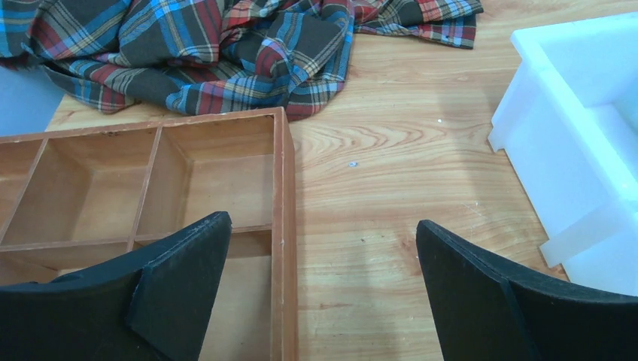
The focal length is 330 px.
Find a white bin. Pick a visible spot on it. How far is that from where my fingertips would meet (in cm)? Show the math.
Where the fingertips would meet: at (323, 224), depth ≈ 14.9 cm
White bin: at (566, 116), depth ≈ 16.8 cm
Ahead = object depth − fingertip depth = 16.8 − 14.9 = 1.9 cm
Right of the fingertips ≈ 12.7 cm
Down from the fingertips ≈ -5.4 cm
Distance = √(ahead² + right² + down²) = √(1.9² + 12.7² + (-5.4)²) = 13.9 cm
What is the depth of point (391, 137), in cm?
26.4
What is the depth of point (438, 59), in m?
0.31
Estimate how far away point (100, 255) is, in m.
0.20
